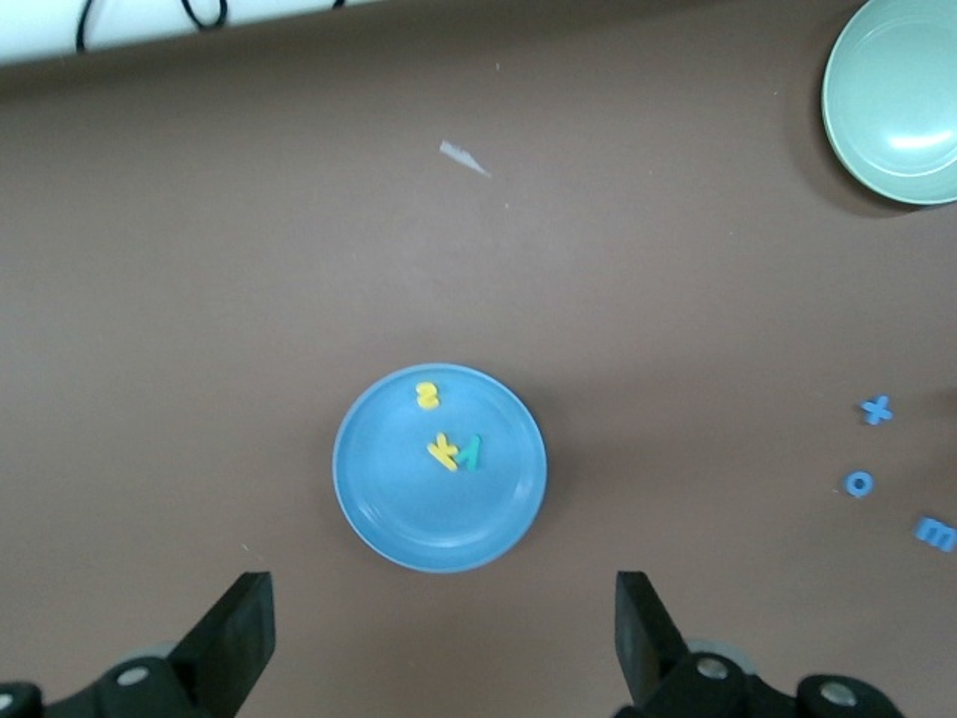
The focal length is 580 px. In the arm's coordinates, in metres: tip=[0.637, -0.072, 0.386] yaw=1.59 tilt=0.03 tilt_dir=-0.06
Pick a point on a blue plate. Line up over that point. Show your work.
Blue plate: pixel (440, 470)
Spot straight below the gripper: (473, 384)
Error right in the picture ≈ -0.034 m
Error up in the picture ≈ -0.083 m
Picture right, in the arm's axes = (cos(yaw), sin(yaw)) = (cos(1.59), sin(1.59)) = (-0.019, 1.000)
Picture up, in the arm's axes = (-sin(yaw), cos(yaw)) = (-1.000, -0.019)
Move = error right × picture right + error up × picture up = -0.034 × (-0.019, 1.000) + (-0.083) × (-1.000, -0.019) = (0.084, -0.032) m
Target = tip + move = (0.637, -0.072) + (0.084, -0.032) = (0.721, -0.104) m
Length of the move = √(0.084² + (-0.032)²) = 0.090 m
Lined up before moving (within 0.02 m)? 0.090 ≥ 0.02, so no
